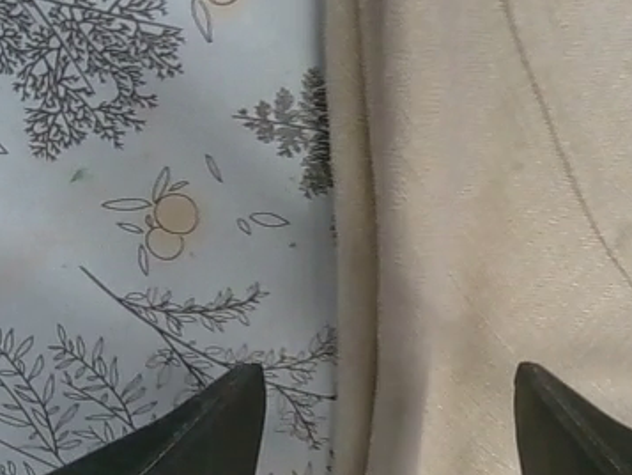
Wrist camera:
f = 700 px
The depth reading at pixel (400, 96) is 16.4 centimetres.
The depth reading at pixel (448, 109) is 17.2 centimetres.
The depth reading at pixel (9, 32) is 15.8 centimetres.
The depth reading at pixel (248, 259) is 17.7 centimetres.
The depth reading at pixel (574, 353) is 19.9 centimetres.
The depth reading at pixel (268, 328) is 18.1 centimetres.
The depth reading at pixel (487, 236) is 18.7 centimetres.
